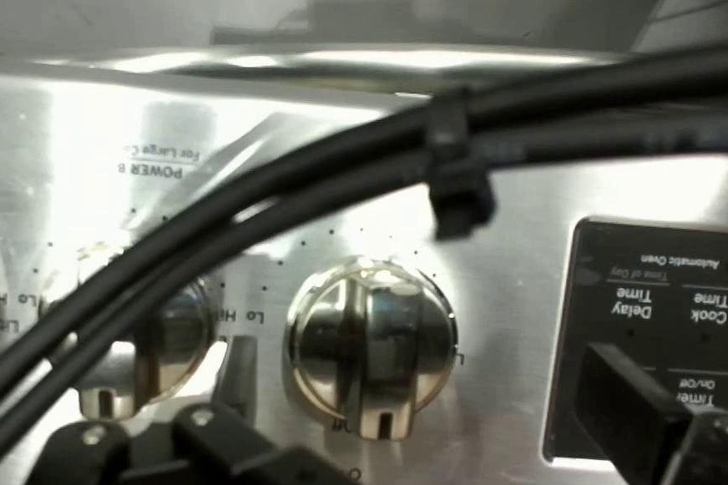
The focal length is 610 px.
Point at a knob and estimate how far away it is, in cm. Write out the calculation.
Pixel: (351, 351)
Edges: (289, 309), (447, 382)
Span in pixels = √((447 - 289)² + (382 - 309)²) = 174 px
Actual span ≈ 5.2 cm
Depth = focal length · actual span / span in pixels = 610 · 5.2 / 174 = 18.2 cm
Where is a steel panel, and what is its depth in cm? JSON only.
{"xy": [501, 275], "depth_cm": 19.4}
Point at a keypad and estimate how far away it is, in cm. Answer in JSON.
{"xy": [659, 275], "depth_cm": 19.5}
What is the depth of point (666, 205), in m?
0.19
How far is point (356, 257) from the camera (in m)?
0.19
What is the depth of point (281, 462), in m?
0.10
